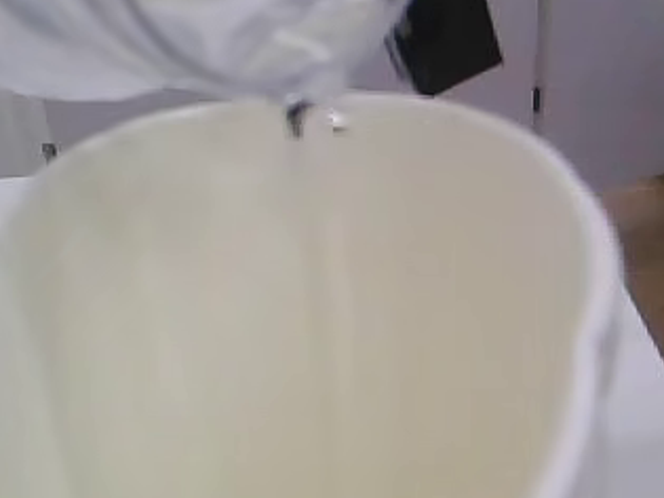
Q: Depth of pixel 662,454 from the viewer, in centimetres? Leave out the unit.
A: 33
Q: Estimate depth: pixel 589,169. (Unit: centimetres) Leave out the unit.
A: 182
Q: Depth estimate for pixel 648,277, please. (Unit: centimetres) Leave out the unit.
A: 168
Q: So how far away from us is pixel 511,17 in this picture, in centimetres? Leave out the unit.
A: 165
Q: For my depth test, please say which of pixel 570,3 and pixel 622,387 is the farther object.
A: pixel 570,3
